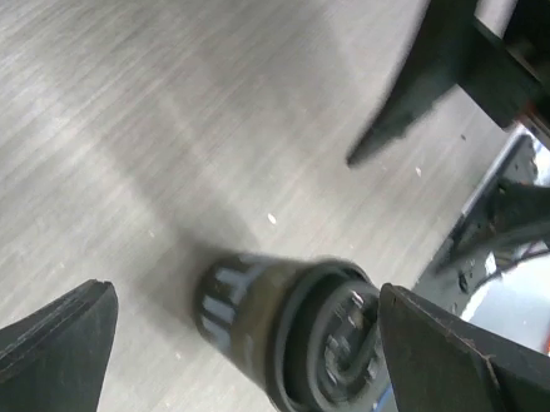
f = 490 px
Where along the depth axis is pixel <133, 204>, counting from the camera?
28.2cm.
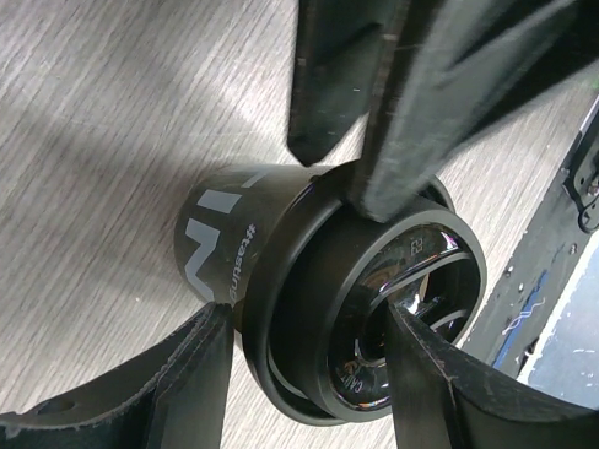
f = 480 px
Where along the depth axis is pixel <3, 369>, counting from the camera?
18.2cm.
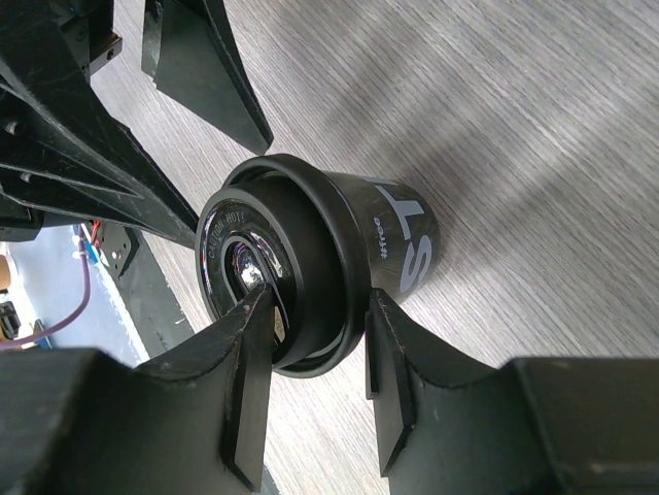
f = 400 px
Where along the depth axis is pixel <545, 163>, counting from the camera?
17.7cm.
